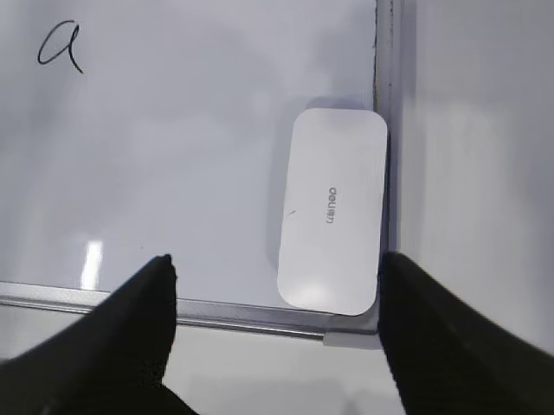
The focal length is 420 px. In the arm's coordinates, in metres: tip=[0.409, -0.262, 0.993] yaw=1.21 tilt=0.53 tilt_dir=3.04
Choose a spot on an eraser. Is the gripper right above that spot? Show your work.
Eraser: at (333, 220)
Going straight down, the gripper lands at: (306, 251)
Error right in the image ≈ 0.017 m
Error up in the image ≈ 0.019 m
Image right, in the arm's axes = (cos(yaw), sin(yaw)) = (cos(1.21), sin(1.21)) = (0.353, 0.936)
Image up, in the arm's axes = (-sin(yaw), cos(yaw)) = (-0.936, 0.353)
Move = error right × image right + error up × image up = 0.017 × (0.353, 0.936) + 0.019 × (-0.936, 0.353) = (-0.012, 0.023) m
Goal = tip + move = (0.409, -0.262) + (-0.012, 0.023) = (0.397, -0.239) m
Distance to move = √((-0.012)² + 0.023²) = 0.026 m
Lined up (within 0.02 m)? 0.026 ≥ 0.02, so no
